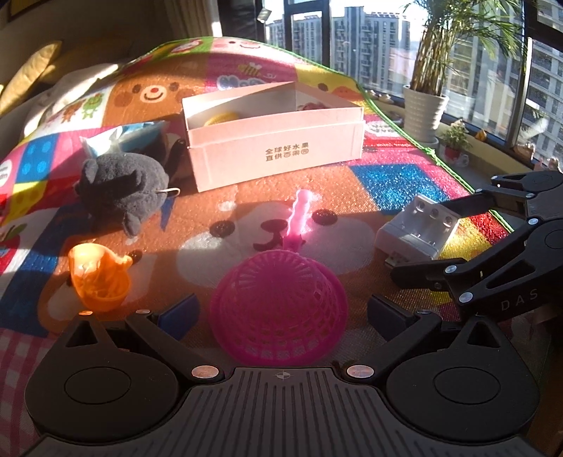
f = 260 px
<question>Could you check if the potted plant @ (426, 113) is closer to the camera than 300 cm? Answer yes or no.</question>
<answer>Yes.</answer>
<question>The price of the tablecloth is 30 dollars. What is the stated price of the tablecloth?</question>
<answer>The stated price of the tablecloth is 30 dollars.</answer>
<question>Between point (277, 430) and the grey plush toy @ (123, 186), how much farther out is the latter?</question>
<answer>14.3 cm.</answer>
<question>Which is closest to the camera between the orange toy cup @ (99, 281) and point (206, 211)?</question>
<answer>The orange toy cup @ (99, 281).</answer>
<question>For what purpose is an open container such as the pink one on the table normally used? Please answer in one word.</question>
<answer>Storage</answer>
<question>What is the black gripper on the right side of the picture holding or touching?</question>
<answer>A white, box-like object</answer>
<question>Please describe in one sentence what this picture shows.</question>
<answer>Black robotic grippers are positioned over a table with a colourful patterned cloth, on which rest a pink box, a grey plush toy, an orange item and a round magenta object, with plants and tall buildings visible by the window.</answer>
